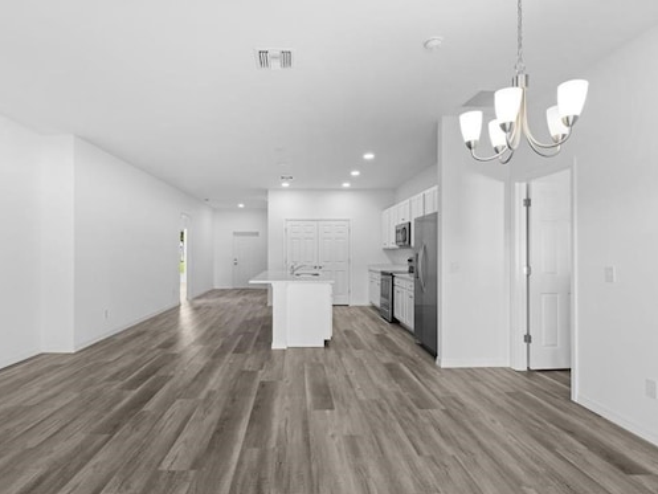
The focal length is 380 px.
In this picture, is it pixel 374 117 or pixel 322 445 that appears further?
pixel 374 117

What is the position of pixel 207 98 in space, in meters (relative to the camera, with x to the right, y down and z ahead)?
(-1.22, -1.48, 3.75)

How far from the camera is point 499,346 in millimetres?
4617

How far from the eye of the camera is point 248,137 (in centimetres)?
503

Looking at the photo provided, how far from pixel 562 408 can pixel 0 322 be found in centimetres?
575

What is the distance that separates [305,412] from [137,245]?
5.12 metres

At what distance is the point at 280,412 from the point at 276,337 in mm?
2233

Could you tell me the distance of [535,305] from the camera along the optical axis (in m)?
4.47

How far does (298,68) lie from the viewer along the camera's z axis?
3.17m

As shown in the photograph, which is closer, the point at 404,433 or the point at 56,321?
the point at 404,433

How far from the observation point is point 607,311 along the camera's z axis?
326 centimetres

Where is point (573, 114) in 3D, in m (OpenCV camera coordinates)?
(1.16, -0.63, 1.92)

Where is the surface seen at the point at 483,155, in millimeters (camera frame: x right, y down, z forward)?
(1808, -1079, 4672)

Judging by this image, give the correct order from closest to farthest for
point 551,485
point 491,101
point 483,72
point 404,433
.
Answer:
1. point 551,485
2. point 404,433
3. point 483,72
4. point 491,101

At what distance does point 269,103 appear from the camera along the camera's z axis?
12.8 ft

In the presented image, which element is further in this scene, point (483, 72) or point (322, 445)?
point (483, 72)

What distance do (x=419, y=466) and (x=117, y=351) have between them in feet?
13.8

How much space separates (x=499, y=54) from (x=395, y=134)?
205 centimetres

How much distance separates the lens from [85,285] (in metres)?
5.08

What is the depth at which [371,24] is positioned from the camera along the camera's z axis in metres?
2.60

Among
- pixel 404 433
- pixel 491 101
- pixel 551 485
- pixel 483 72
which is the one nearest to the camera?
pixel 551 485

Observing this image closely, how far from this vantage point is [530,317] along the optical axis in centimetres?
450

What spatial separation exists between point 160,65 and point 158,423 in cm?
286
